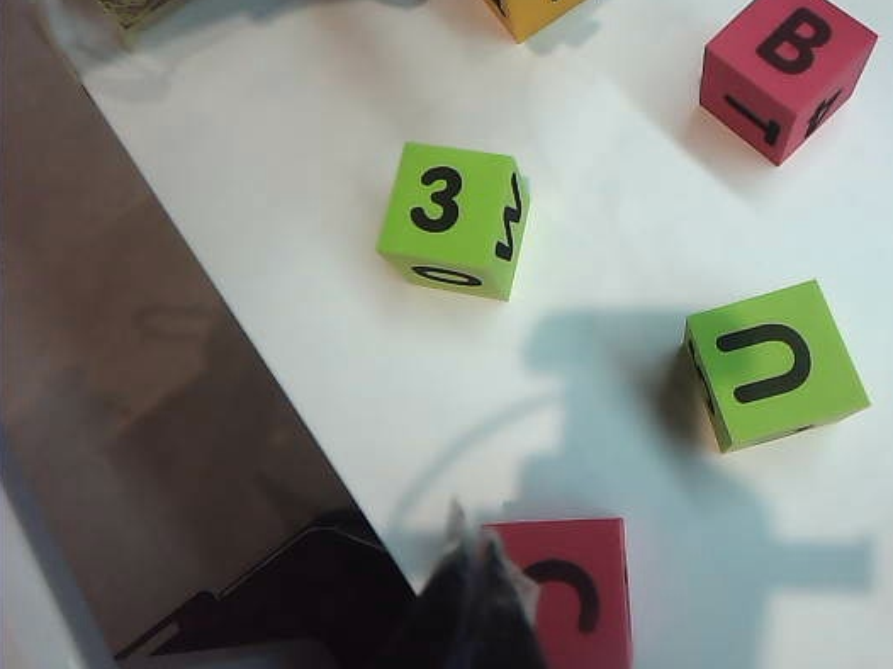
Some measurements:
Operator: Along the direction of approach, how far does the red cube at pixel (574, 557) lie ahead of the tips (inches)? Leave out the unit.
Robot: 5
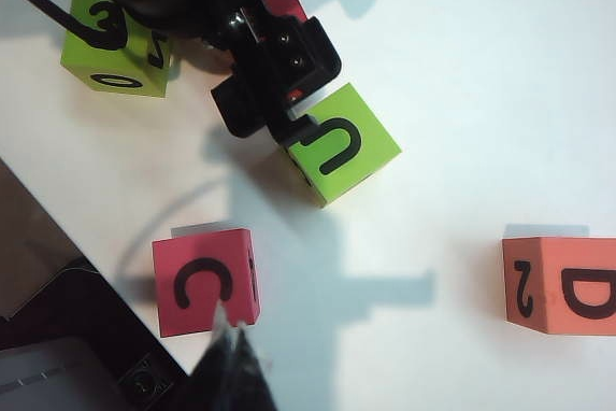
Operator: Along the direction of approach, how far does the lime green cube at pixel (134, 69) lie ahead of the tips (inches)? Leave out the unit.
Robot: 8
